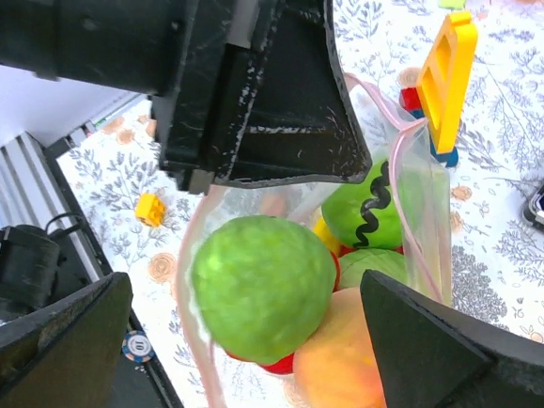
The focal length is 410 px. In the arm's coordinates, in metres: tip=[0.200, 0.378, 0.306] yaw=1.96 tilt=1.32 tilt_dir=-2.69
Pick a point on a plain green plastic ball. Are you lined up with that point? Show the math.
Plain green plastic ball: pixel (263, 282)
Where the gripper would land if it went straight down: (257, 296)
Gap right in the picture ≈ 0.002 m
Gap up in the picture ≈ 0.006 m
Picture right, in the arm's axes = (cos(yaw), sin(yaw)) = (cos(1.96), sin(1.96)) = (-0.379, 0.925)
Picture up, in the arm's axes = (-sin(yaw), cos(yaw)) = (-0.925, -0.379)
Move = gap right * picture right + gap up * picture up = 0.002 * (-0.379, 0.925) + 0.006 * (-0.925, -0.379) = (-0.006, 0.000) m
New position = tip + move = (0.200, 0.378) + (-0.006, 0.000) = (0.194, 0.378) m
Distance to move = sqrt((-0.006)^2 + 0.000^2) = 0.006 m
Lined up (within 0.02 m)? 0.006 < 0.02, so yes
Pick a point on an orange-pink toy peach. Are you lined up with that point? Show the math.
Orange-pink toy peach: pixel (338, 368)
Where the gripper would land if it went straight down: (257, 296)
Gap right in the picture ≈ 0.029 m
Gap up in the picture ≈ -0.025 m
Picture right, in the arm's axes = (cos(yaw), sin(yaw)) = (cos(1.96), sin(1.96)) = (-0.379, 0.925)
Picture up, in the arm's axes = (-sin(yaw), cos(yaw)) = (-0.925, -0.379)
Move = gap right * picture right + gap up * picture up = 0.029 * (-0.379, 0.925) + (-0.025) * (-0.925, -0.379) = (0.012, 0.036) m
New position = tip + move = (0.200, 0.378) + (0.012, 0.036) = (0.212, 0.414) m
Distance to move = sqrt(0.012^2 + 0.036^2) = 0.038 m
Lined up (within 0.02 m)? 0.038 >= 0.02, so no
